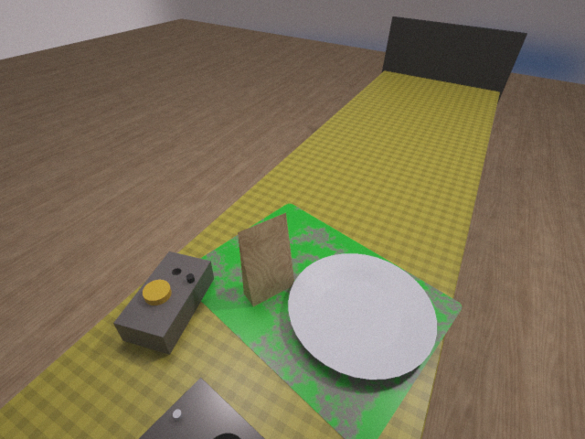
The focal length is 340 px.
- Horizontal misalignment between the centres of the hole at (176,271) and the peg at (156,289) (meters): 0.05
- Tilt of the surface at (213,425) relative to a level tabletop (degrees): 0
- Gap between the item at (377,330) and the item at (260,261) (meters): 0.01
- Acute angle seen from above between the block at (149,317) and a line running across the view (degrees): 75
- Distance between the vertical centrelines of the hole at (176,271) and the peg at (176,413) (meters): 0.24
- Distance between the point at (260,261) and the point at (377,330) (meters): 0.23
